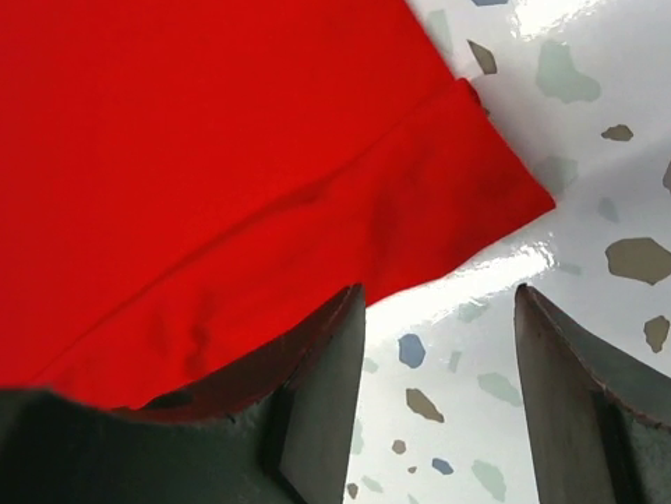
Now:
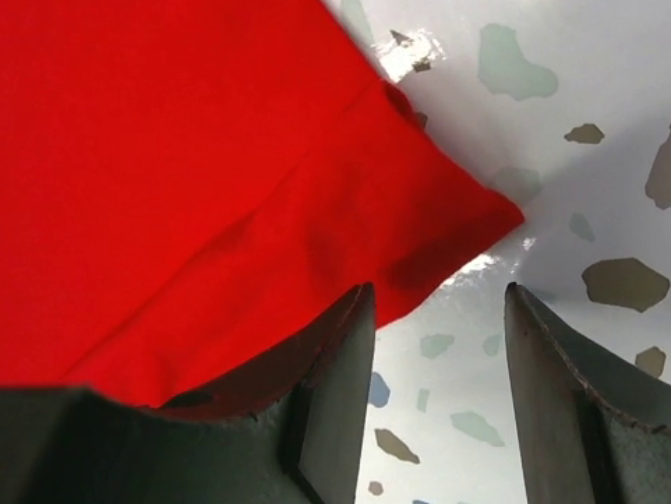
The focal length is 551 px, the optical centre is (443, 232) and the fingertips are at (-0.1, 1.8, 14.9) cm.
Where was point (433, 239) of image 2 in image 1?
[482, 213]
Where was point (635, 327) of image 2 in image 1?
[646, 298]
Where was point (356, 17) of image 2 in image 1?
[440, 27]
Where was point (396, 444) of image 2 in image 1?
[424, 403]
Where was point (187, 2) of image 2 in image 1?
[297, 5]
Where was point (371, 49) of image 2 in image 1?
[449, 54]
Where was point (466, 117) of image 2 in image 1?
[522, 114]
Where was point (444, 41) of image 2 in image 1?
[511, 51]
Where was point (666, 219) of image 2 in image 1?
out of view
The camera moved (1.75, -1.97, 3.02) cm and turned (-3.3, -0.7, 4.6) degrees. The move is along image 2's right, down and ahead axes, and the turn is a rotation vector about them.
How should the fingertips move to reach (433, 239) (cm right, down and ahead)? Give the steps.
Same point in image 1: (482, 213)
Lens distortion: small
With the camera's turn undone = (482, 213) rotated by (3.3, 0.7, -4.6) degrees = (486, 178)
Parallax in y = 178 - 239 = -61 px
Pixels from centre = 178 - 232 = -54 px
Depth = (focal length * move down - pixels from centre * move ahead) / parallax = (551 * (-1.97) - (-54) * 3.02) / (-61) = (-1085.47 - (-163.08)) / (-61) = -922.39 / (-61) = 15.1 cm
Right of the camera = (x - centre x) * depth / focal length = (433 - 443) * 15.1 / 551 = -0.3 cm
Down from the camera = (y - centre y) * depth / focal length = (239 - 232) * 15.1 / 551 = 0.2 cm
From the fingertips = (right, down, depth) - fingertips = (-0.3, 0.2, 15.1) - (-0.1, 1.8, 14.9) = (-0.2, -1.6, 0.2) cm
Would closing now pinch that exact spot? maybe
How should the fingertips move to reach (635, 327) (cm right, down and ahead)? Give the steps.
Same point in image 1: (646, 298)
Lens distortion: small
With the camera's turn undone = (646, 298) rotated by (3.3, 0.7, -4.6) degrees = (656, 250)
Parallax in y = 250 - 327 = -77 px
Pixels from centre = 250 - 232 = 18 px
Depth = (focal length * move down - pixels from centre * move ahead) / parallax = (551 * (-1.97) - 18 * 3.02) / (-77) = (-1085.47 - 54.36) / (-77) = -1139.83 / (-77) = 14.8 cm
Right of the camera = (x - centre x) * depth / focal length = (635 - 443) * 14.8 / 551 = 5.2 cm
Down from the camera = (y - centre y) * depth / focal length = (327 - 232) * 14.8 / 551 = 2.6 cm
From the fingertips = (right, down, depth) - fingertips = (5.2, 2.6, 14.8) - (-0.1, 1.8, 14.9) = (5.3, 0.8, -0.1) cm
Would closing now pinch that exact spot? no
